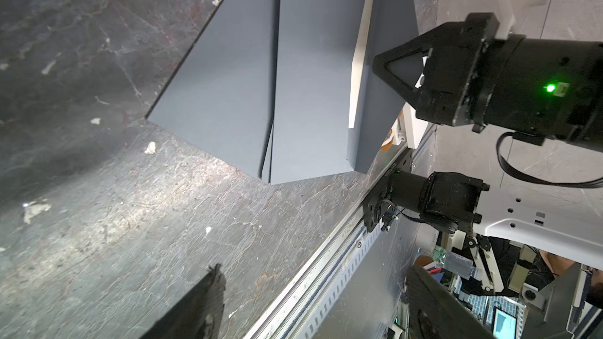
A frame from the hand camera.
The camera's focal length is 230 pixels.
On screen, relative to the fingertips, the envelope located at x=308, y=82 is higher.
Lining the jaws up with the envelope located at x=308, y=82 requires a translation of 0.3 in left and 1.8 in up.
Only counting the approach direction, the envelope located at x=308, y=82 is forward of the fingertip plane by 6.6 in.
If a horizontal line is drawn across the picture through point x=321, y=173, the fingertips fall below it.
